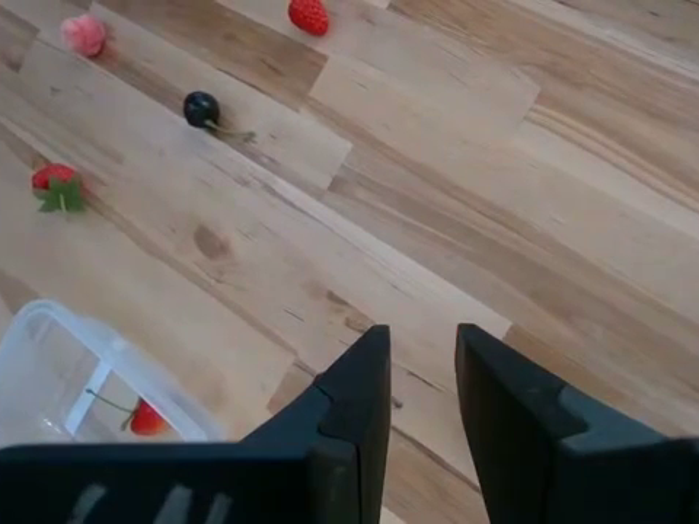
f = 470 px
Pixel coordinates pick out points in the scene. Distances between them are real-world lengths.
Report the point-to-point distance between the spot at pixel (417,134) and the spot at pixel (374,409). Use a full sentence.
The distance separating the spot at pixel (417,134) and the spot at pixel (374,409) is roughly 252 mm.
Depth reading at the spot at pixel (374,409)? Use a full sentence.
Relative to the camera, the spot at pixel (374,409) sits at a depth of 71 mm.
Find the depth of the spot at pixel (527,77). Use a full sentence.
Along the camera's viewing axis, the spot at pixel (527,77) is 276 mm out.
